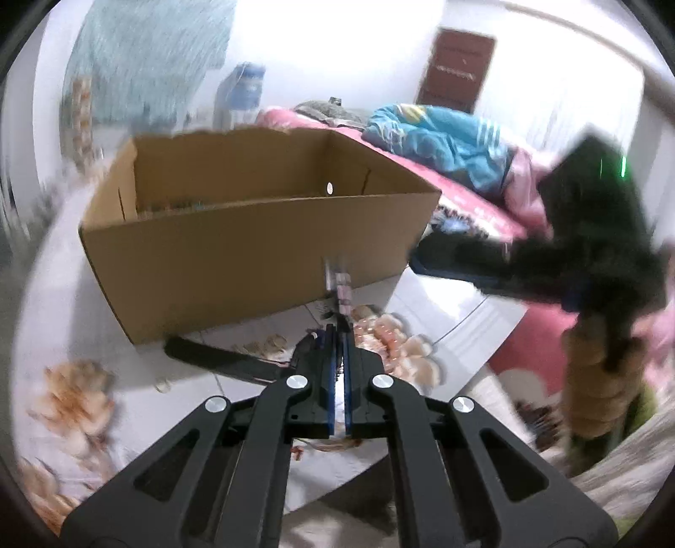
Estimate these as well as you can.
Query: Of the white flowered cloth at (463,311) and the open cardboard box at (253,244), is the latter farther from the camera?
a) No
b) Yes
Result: a
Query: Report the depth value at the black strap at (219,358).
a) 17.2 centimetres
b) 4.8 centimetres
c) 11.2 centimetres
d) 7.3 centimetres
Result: a
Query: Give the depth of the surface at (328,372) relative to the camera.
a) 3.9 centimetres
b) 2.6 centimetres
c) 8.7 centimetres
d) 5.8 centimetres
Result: c
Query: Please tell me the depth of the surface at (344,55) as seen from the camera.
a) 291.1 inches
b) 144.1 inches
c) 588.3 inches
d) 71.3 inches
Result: d
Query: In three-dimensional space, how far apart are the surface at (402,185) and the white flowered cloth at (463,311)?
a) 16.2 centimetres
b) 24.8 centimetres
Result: a
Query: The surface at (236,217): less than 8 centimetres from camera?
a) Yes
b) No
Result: b
